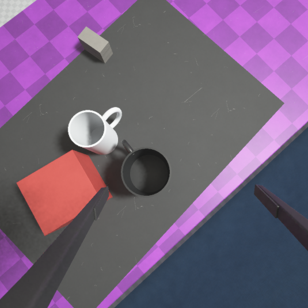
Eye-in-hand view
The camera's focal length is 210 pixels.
To reach the block at (x=95, y=44), the hand has to go left.
The mug at (x=145, y=171) lies roughly 33.8 cm from the fingertips.
Depth-wise, along the approach, the block at (x=95, y=44) lies in front of the fingers by 38.6 cm.
